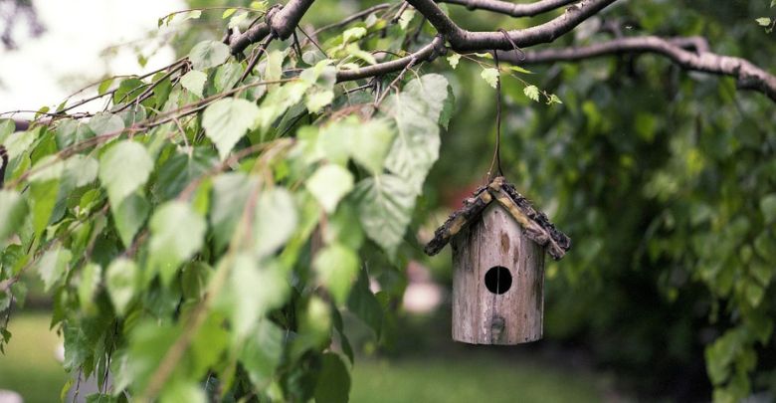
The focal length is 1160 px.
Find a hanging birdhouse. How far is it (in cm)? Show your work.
Position in the image: (497, 266)
Endpoints: (497, 343), (499, 176)
Size in the image = √((499 − 497)² + (343 − 176)²) = 167 px
Actual size ≈ 18.1 cm
Depth = focal length × actual size ÷ size in the image = 1160 × 18.1 ÷ 167 = 125.7 cm
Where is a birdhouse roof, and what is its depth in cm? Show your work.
Position in the image: (514, 210)
Endpoints: (451, 214), (570, 239)
Size in the image = √((570 − 451)² + (239 − 214)²) = 122 px
Actual size ≈ 12.8 cm
Depth = focal length × actual size ÷ size in the image = 1160 × 12.8 ÷ 122 = 121.7 cm
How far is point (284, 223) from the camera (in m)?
0.811
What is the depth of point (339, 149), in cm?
85.7
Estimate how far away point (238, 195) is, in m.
0.841
